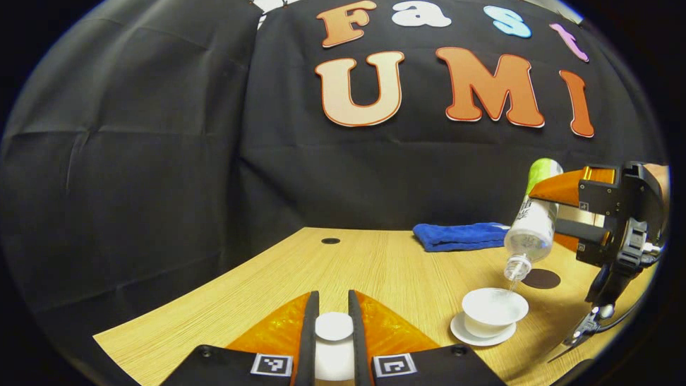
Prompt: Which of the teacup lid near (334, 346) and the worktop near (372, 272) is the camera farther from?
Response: In terms of distance to the camera, between the teacup lid near (334, 346) and the worktop near (372, 272) the larger belongs to the worktop.

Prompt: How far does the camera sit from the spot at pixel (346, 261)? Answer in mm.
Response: The range from the camera to the spot at pixel (346, 261) is 525 mm.

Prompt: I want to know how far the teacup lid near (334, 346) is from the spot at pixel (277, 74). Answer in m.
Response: The distance of the teacup lid near (334, 346) from the spot at pixel (277, 74) is about 1.024 m.

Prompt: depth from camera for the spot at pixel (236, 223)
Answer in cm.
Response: The z-distance from the camera to the spot at pixel (236, 223) is 79.3 cm.

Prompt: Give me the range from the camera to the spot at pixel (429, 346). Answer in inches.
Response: The distance between the lens and the spot at pixel (429, 346) is 2.9 in.

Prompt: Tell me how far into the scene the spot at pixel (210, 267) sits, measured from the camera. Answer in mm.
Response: The distance from the camera to the spot at pixel (210, 267) is 624 mm.

